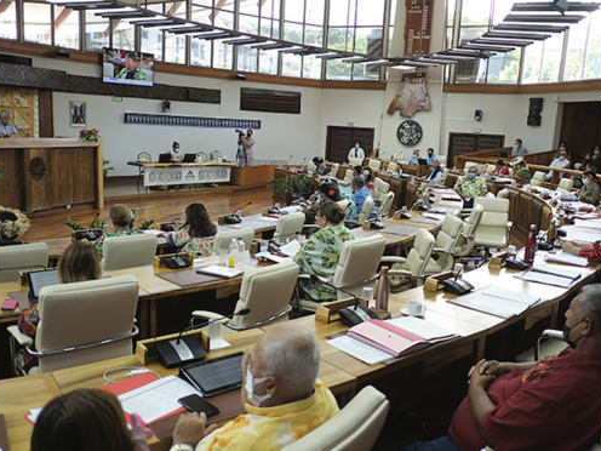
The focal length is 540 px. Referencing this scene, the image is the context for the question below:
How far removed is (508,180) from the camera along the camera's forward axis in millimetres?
11755

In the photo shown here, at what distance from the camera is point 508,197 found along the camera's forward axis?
1043 cm

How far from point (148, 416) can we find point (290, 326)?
0.67 metres

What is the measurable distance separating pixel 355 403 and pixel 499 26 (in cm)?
1098

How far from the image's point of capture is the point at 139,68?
14691 millimetres

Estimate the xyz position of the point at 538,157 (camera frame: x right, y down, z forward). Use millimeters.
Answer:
(7289, -2095, 16386)

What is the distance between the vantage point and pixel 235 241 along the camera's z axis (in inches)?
174

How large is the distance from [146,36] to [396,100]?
28.0 feet

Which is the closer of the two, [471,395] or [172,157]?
[471,395]

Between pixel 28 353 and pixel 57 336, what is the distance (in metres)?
0.36

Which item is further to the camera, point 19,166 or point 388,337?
point 19,166

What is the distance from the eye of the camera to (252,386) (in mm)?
1644

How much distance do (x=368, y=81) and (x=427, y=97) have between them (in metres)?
2.18

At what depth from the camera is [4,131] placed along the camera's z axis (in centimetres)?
1037

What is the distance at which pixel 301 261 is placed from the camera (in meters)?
4.31

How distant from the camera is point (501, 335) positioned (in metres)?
3.56

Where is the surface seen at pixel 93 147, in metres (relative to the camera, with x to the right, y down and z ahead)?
(-3.99, -1.51, 10.50)

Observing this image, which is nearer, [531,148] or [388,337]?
[388,337]

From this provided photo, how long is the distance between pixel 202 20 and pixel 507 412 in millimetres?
16157

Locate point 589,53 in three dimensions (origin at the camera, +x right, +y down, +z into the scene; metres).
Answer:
(8.14, -4.83, 15.04)

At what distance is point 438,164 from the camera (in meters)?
12.4

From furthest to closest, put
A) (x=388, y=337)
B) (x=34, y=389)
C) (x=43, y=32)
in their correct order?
1. (x=43, y=32)
2. (x=388, y=337)
3. (x=34, y=389)

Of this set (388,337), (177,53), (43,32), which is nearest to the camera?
(388,337)
